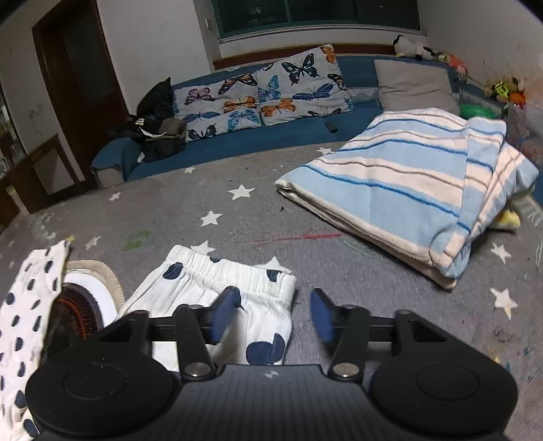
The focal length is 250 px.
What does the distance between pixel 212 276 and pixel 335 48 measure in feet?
6.852

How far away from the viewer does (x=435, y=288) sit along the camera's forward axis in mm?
155

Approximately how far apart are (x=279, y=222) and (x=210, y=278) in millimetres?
88

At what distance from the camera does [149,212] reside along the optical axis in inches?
11.74

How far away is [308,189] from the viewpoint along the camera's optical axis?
0.774 ft

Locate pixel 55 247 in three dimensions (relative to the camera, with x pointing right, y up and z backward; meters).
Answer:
(-0.307, -0.019, -0.259)

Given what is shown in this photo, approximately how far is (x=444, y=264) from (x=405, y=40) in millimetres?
2114

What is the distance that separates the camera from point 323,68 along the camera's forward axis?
1.352 meters

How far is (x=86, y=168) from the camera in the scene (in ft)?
6.800

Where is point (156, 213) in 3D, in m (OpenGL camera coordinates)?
(-0.144, 0.027, -0.293)

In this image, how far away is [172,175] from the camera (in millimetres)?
367

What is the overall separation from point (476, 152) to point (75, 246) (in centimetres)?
48.4

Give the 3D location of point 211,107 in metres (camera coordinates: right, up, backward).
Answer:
(-0.396, 0.839, -1.473)

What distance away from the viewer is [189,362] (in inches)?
2.27

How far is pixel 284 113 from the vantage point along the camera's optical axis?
1.427 metres

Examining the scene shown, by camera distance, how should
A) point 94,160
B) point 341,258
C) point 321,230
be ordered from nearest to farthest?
point 341,258, point 321,230, point 94,160

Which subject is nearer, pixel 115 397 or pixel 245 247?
pixel 115 397

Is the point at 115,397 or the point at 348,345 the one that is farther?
the point at 348,345

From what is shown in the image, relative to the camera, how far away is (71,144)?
6.099ft

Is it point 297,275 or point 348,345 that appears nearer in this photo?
point 348,345

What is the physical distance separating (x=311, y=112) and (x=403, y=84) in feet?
2.366

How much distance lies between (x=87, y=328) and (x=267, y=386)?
22.4cm

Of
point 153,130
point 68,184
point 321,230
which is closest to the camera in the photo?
point 321,230
